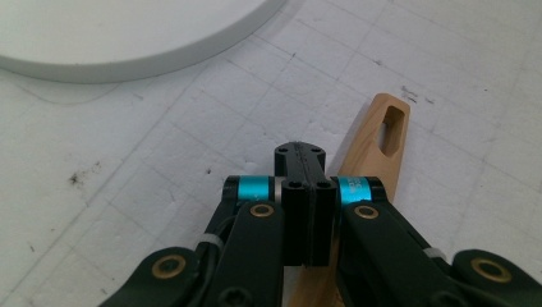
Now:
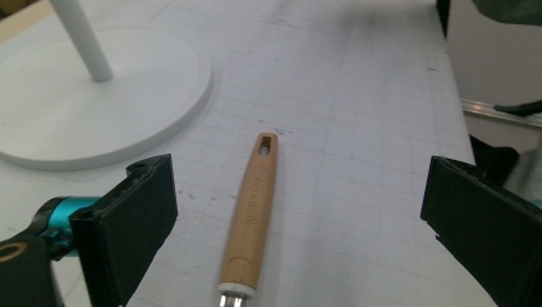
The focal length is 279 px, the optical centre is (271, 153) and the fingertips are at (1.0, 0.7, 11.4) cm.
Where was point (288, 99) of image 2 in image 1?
[438, 29]
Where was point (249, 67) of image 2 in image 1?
out of view
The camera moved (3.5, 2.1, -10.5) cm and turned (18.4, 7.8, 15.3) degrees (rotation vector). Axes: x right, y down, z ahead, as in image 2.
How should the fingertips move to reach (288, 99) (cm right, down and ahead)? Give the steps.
Match in image 1: (438, 29)
Lens distortion: small
Corrected for the turn = (438, 29) rotated by (-18.4, -7.8, -15.3) degrees = (356, 101)
Shift in x = 356 − 288 = 68 px
Pixels from centre = 356 − 271 = 85 px
Depth = (focal length × move right − pixels from centre × move ahead) ÷ shift = (279 × 3.5 − 85 × (-10.5)) ÷ 68 = (976.5 − (-892.5)) ÷ 68 = 1869 ÷ 68 = 27.5 cm
Right of the camera = (x − centre x) × depth ÷ focal length = (288 − 271) × 27.5 ÷ 279 = 1.7 cm
Down from the camera = (y − centre y) × depth ÷ focal length = (99 − 153) × 27.5 ÷ 279 = -5.3 cm
Offset = (right, down, depth) − fingertips = (1.7, -5.3, 27.5) − (1.0, 0.7, 11.4) = (0.7, -6.0, 16.1) cm
Would closing now pinch that exact spot? no
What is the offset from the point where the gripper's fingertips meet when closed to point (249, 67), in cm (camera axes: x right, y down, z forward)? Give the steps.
Match in image 1: out of view, so can't triangulate
Depth ≈ 30.3 cm
Right of the camera = (x − centre x) × depth ÷ focal length = (249 − 271) × 30.3 ÷ 279 = -2.4 cm
Down from the camera = (y − centre y) × depth ÷ focal length = (67 − 153) × 30.3 ÷ 279 = -9.3 cm
Offset = (right, down, depth) − fingertips = (-2.4, -9.3, 30.3) − (1.0, 0.7, 11.4) = (-3.4, -10.0, 18.9) cm
Would closing now pinch that exact spot? no
